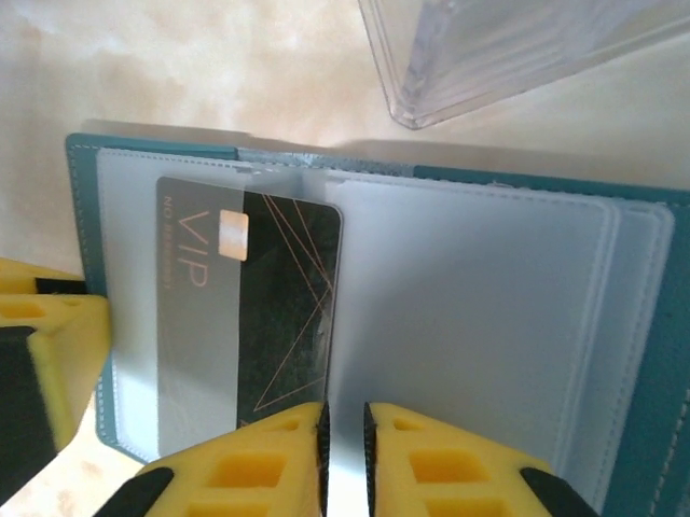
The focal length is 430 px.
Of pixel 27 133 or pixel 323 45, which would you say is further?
pixel 27 133

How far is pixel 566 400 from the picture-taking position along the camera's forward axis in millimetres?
84

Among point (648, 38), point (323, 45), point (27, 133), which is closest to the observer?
point (648, 38)

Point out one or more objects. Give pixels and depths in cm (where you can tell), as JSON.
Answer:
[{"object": "clear box", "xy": [507, 44]}, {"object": "dark card", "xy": [280, 312], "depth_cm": 10.4}, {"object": "clear sleeve", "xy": [464, 323]}]

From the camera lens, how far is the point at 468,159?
86 mm

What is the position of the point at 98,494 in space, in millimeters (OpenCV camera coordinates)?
(-94, 89, 160)

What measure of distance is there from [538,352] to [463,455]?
2.8 cm

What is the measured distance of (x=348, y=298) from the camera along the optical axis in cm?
9.8

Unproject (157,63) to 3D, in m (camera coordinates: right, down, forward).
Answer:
(-0.050, -0.053, 0.112)

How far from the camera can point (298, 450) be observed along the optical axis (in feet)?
0.226

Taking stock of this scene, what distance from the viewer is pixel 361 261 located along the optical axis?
9.5cm

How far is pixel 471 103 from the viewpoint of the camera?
0.084m

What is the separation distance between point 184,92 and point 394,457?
3.95 inches

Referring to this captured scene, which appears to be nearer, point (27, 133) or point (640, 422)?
point (640, 422)

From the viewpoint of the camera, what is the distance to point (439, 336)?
9.1cm

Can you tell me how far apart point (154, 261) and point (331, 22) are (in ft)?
0.250

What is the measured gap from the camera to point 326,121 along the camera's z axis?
9.7 cm

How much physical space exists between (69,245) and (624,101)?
157 mm
